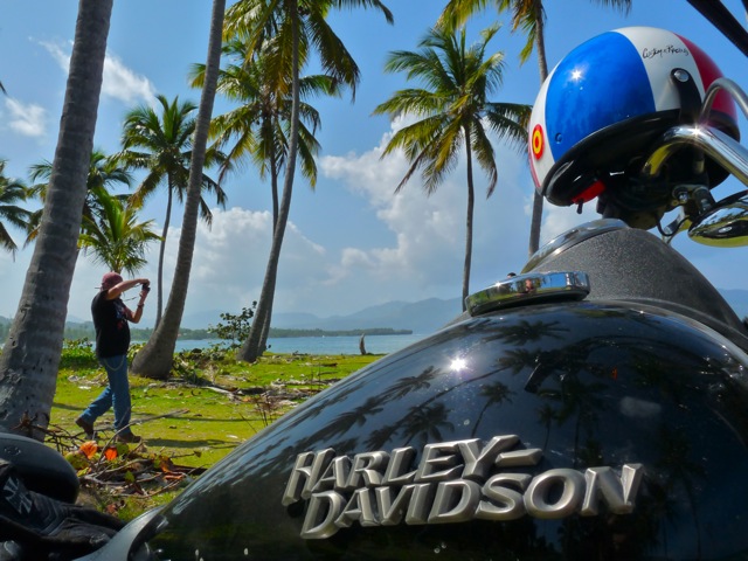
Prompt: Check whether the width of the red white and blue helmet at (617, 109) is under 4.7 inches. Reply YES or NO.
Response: NO

